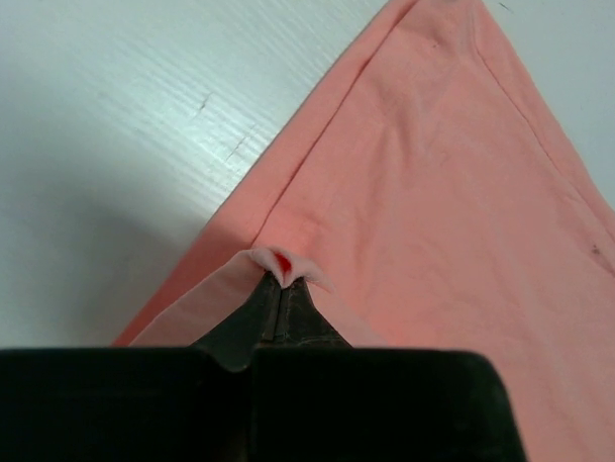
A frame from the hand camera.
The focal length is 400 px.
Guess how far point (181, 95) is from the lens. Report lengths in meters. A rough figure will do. Its depth is about 0.18 meters.
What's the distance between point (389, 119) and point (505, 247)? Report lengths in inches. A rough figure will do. It comes to 5 inches.
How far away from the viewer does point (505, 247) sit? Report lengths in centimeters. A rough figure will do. Looks like 27 centimeters.
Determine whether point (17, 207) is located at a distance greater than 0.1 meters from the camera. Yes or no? Yes
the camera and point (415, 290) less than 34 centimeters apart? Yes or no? Yes
